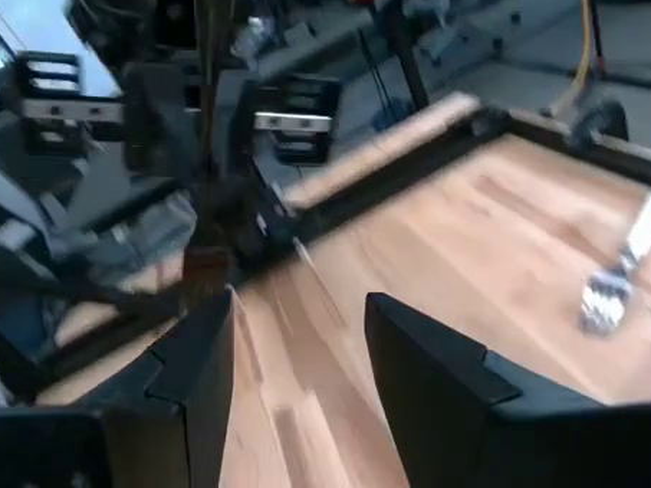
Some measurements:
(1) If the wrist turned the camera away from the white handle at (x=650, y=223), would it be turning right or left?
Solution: left
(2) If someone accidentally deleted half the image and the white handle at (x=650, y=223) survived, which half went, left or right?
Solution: left
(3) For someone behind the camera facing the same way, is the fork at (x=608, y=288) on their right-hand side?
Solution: yes
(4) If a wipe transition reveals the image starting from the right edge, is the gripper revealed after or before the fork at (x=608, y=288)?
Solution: after
